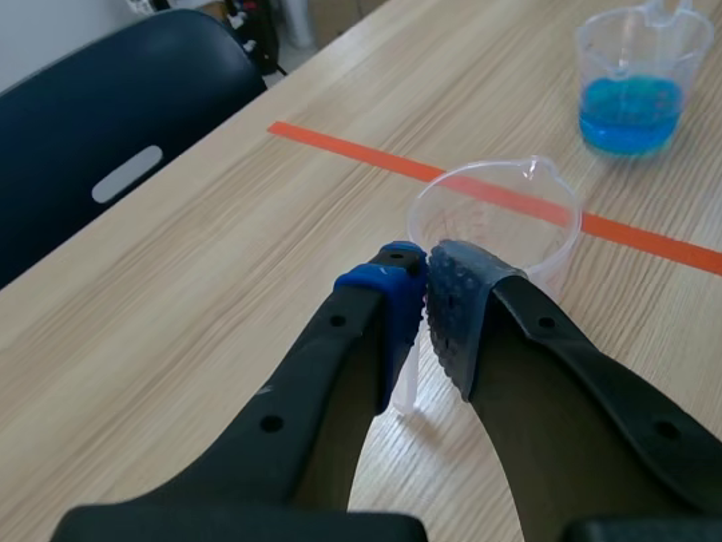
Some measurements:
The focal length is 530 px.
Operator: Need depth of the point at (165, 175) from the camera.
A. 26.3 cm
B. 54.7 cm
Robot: B
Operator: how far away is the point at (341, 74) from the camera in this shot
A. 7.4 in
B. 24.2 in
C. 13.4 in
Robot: B
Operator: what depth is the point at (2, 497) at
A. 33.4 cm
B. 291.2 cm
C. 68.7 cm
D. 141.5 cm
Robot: A
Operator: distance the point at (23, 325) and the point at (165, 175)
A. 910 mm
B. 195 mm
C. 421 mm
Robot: B
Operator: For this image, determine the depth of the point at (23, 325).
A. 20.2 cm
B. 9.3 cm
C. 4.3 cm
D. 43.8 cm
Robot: D
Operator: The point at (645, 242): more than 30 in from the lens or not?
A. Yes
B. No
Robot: B
